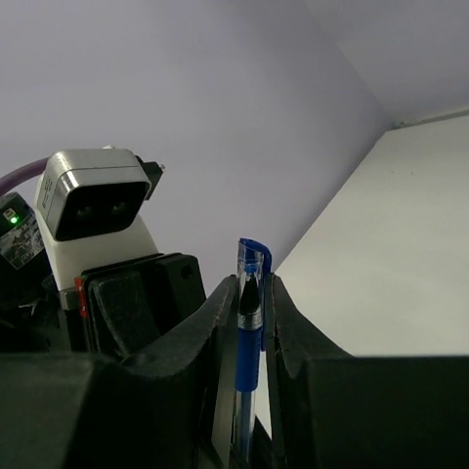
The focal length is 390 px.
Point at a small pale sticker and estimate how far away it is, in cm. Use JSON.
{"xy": [21, 244], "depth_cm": 21.9}
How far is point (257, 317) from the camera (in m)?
0.14
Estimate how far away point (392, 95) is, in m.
0.81
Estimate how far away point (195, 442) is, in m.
0.07
